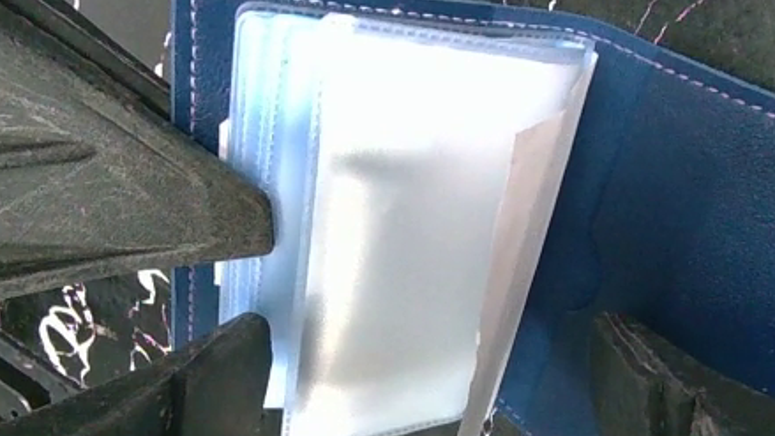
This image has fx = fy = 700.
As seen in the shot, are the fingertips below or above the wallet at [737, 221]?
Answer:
In the shot, the fingertips are below the wallet at [737, 221].
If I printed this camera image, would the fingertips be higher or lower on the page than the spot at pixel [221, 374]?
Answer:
The fingertips are higher in the camera image.
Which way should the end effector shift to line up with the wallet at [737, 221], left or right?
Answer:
Going by the photo, right.
